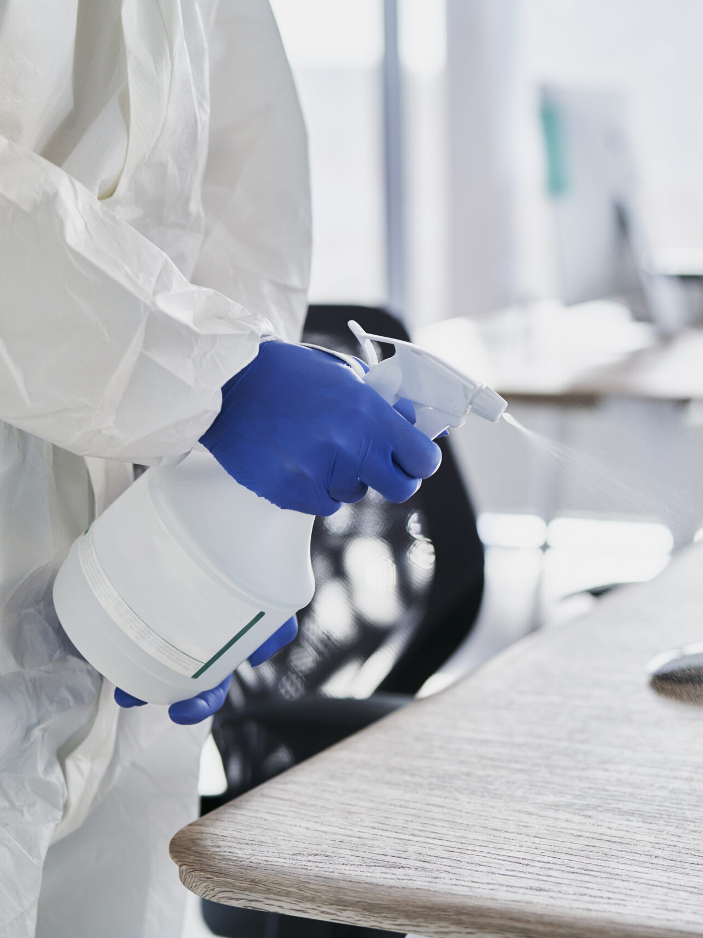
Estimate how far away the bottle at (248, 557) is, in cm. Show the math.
Edge pixels: (91, 666), (426, 351)
Real size ≈ 24.2 cm
Size in the image = sqrt((426 - 91)^2 + (666 - 351)^2) = 460 px
Focal length ≈ 1950 px
Depth = focal length * real size / size in the image = 1950 * 24.2 / 460 = 102.6 cm
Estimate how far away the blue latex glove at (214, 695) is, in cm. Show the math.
Edge pixels: (116, 703), (297, 628)
Real size ≈ 10.9 cm
Size in the image = sqrt((297 - 116)^2 + (703 - 628)^2) = 196 px
Depth = focal length * real size / size in the image = 1950 * 10.9 / 196 = 108.4 cm
